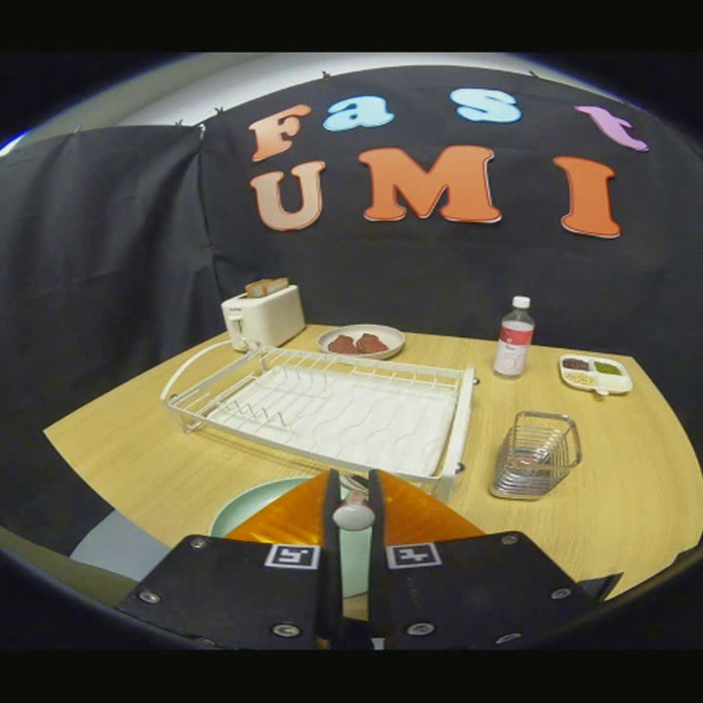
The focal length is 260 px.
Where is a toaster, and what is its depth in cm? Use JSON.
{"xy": [264, 318], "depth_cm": 65.6}
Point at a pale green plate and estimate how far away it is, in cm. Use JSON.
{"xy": [260, 496], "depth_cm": 26.7}
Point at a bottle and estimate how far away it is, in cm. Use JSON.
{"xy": [516, 325], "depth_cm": 44.0}
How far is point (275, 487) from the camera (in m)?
0.28
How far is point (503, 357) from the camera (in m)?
0.47
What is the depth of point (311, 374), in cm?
56.9
